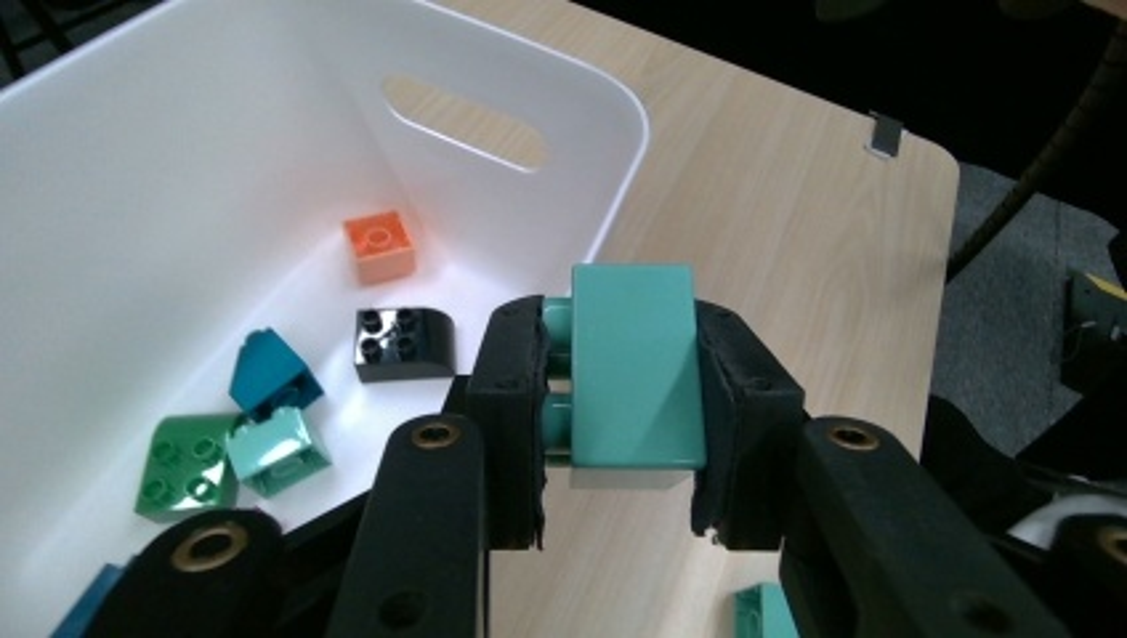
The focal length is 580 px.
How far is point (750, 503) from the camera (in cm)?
7.8
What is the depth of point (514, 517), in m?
0.078
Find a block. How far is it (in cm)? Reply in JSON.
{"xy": [381, 243], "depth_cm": 30.9}
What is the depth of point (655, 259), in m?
0.361
